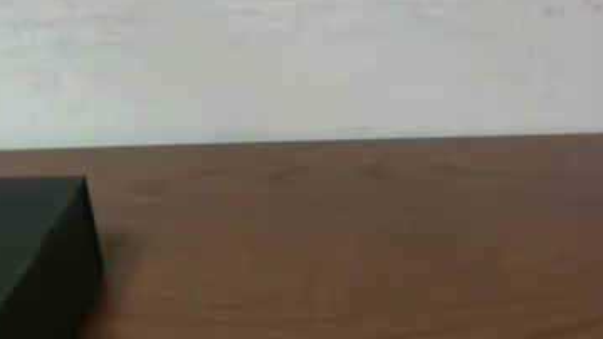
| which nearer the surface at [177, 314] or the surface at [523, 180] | the surface at [177, 314] |
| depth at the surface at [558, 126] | 640 mm |
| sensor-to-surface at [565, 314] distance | 370 mm |
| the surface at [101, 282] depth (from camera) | 385 mm |
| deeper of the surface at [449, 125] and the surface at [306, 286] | the surface at [449, 125] |
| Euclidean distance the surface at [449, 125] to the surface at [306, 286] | 317 mm |
